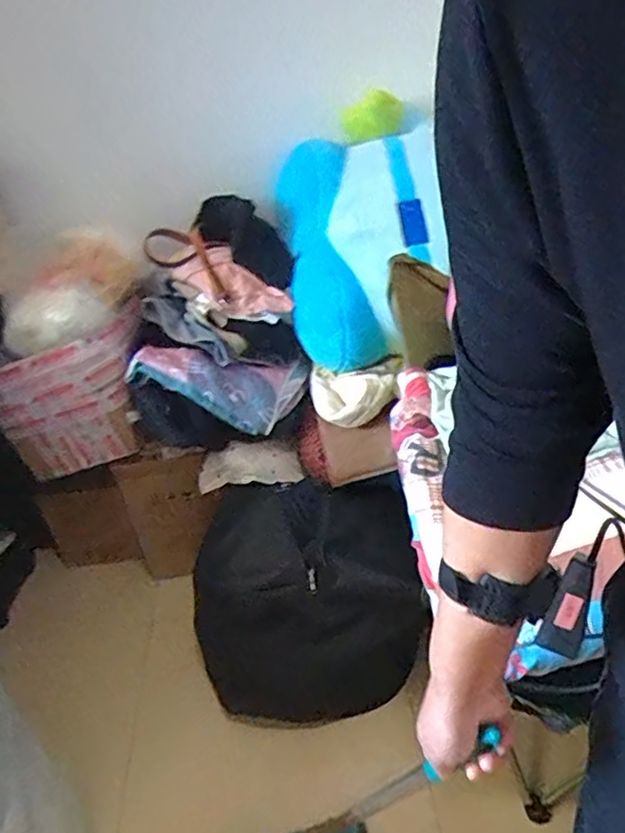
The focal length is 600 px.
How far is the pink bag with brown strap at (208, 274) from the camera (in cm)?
133.4
